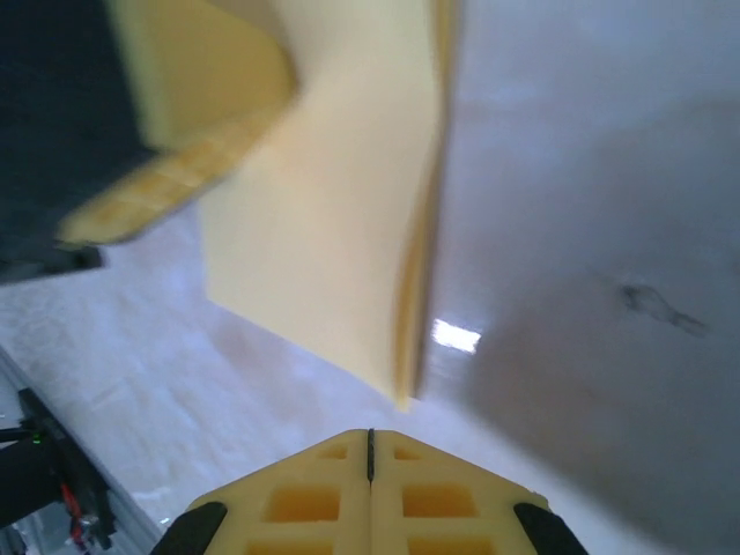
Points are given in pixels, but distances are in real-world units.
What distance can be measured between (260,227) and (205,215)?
3.1cm

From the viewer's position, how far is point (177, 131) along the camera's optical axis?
0.087 metres

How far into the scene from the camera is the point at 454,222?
0.303ft

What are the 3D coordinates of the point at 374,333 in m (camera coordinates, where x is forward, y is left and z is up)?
(0.116, -0.001, -0.013)

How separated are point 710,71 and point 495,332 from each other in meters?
0.054

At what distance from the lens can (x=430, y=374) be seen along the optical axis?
0.107m

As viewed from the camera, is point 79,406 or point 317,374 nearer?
point 317,374

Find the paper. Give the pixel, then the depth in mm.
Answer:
(335,231), 115 mm

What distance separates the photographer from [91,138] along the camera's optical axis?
0.083 metres

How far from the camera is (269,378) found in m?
0.154

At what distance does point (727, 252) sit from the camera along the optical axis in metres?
0.065

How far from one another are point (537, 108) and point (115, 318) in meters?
0.236

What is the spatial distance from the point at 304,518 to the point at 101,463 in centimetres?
34.6

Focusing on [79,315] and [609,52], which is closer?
[609,52]

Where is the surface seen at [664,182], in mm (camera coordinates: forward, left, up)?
(67, -44, 15)

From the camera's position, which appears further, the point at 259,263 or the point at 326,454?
the point at 259,263

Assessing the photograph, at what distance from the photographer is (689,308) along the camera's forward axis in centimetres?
6.9

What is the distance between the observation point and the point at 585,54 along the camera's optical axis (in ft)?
0.229
